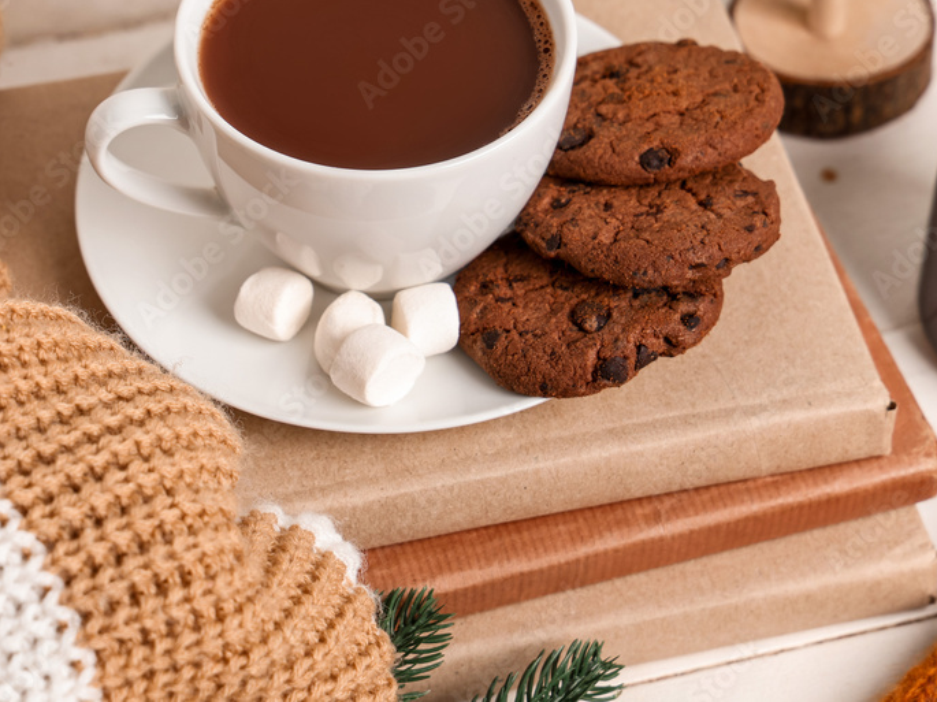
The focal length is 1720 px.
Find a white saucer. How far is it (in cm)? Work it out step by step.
Location: (204, 288)
Edge pixels: (77, 197), (504, 415)
Size in pixels = √((504 - 77)² + (415 - 197)²) = 479 px
True size ≈ 11.6 cm
Depth = focal length · true size / size in pixels = 1720 · 11.6 / 479 = 41.7 cm
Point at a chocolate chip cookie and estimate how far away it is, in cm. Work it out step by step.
Location: (654, 226)
Edge pixels: (517, 229), (777, 223)
Size in pixels = √((777 - 517)² + (229 - 223)²) = 260 px
True size ≈ 6.0 cm
Depth = focal length · true size / size in pixels = 1720 · 6.0 / 260 = 39.7 cm
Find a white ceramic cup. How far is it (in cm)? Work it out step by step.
Location: (341, 199)
Edge pixels: (95, 166), (571, 88)
Size in pixels = √((571 - 95)² + (166 - 88)²) = 482 px
True size ≈ 11.1 cm
Depth = focal length · true size / size in pixels = 1720 · 11.1 / 482 = 39.6 cm
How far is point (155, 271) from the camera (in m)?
0.427
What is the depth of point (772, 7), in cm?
53.8
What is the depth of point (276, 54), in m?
0.406
